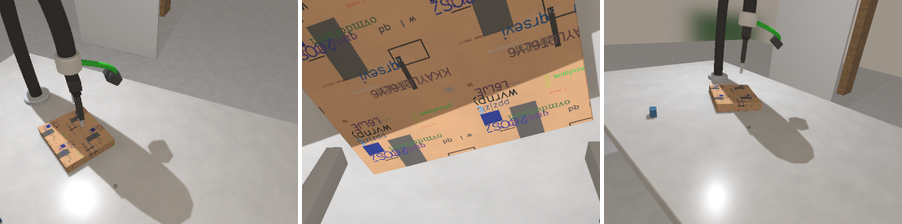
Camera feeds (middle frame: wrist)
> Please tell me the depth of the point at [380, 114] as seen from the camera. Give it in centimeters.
24.9 cm
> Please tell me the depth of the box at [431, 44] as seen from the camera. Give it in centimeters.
21.1 cm
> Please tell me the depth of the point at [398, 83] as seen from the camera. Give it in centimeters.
23.1 cm
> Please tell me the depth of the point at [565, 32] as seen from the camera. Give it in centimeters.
19.9 cm
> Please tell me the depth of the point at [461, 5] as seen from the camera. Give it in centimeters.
19.4 cm
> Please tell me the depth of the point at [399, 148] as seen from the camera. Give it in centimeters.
27.1 cm
